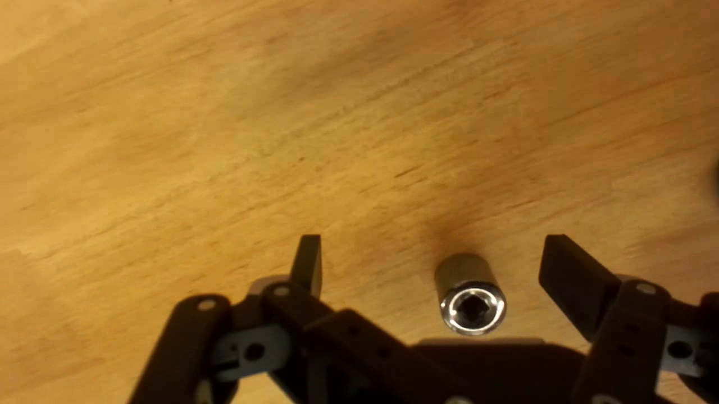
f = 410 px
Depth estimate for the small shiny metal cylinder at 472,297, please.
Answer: 17.3 centimeters.
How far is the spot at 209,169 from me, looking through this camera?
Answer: 19.1 centimeters.
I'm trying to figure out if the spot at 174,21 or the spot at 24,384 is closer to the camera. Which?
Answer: The spot at 174,21.
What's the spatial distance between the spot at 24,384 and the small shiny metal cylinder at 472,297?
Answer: 25.9 centimeters.
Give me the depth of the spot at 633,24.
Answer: 15.9 centimeters.
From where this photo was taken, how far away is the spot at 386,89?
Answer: 17.4 centimeters.
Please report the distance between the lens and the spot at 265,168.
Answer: 18.9 centimeters.
